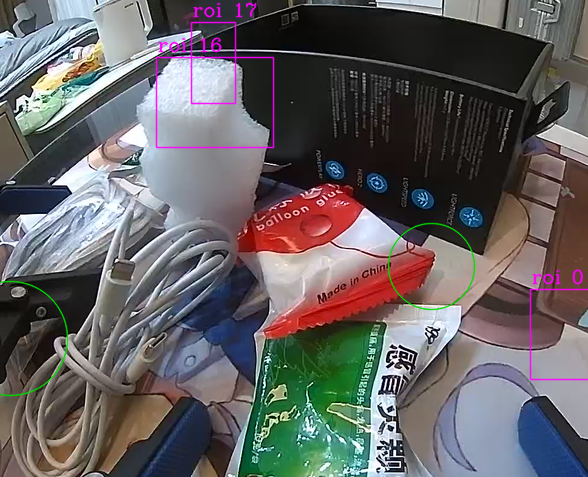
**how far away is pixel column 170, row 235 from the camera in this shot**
~12.0 centimeters

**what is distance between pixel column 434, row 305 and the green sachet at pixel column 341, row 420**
~5.2 centimeters

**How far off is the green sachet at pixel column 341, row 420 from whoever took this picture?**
~9.4 centimeters

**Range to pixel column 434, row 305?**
~11.9 centimeters

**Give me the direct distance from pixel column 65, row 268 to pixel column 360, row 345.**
~13.6 centimeters

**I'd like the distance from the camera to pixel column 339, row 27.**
~23.2 centimeters

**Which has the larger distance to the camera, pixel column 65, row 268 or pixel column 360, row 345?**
Pixel column 65, row 268

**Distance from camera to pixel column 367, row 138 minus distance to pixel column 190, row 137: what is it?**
~5.2 centimeters

